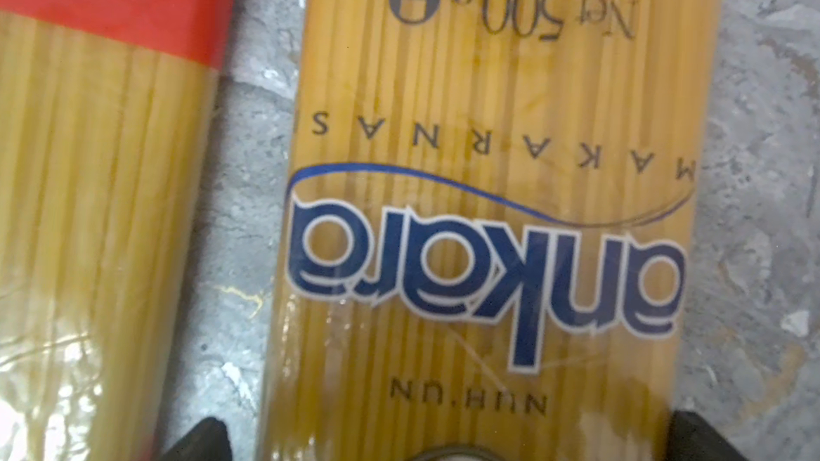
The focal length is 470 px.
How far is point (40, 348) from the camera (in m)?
0.09
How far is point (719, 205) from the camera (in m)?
0.11
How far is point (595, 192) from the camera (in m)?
0.08
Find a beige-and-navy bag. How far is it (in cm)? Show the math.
Position in the image: (493, 126)
Endpoints: (292, 158), (694, 203)
Span in the image = sqrt((694 - 292)**2 + (203 - 158)**2) = 405 px
Actual span ~ 7.4 cm
Distance from the camera = focal length * actual span / span in the image = 470 * 7.4 / 405 = 8.6 cm
